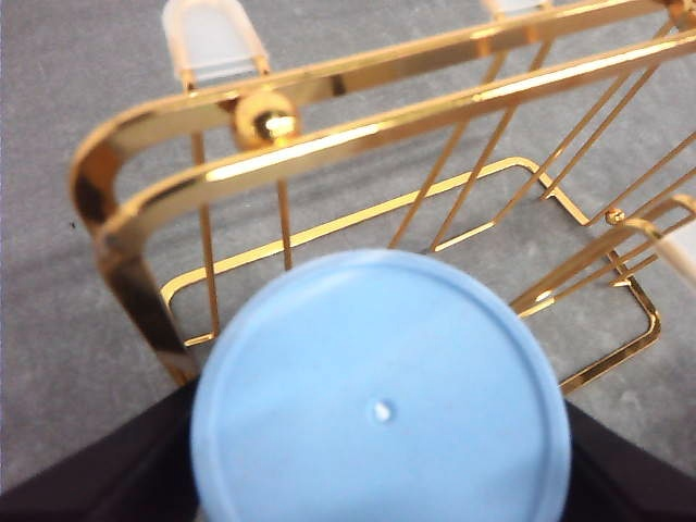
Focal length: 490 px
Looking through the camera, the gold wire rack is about 7.7cm away.
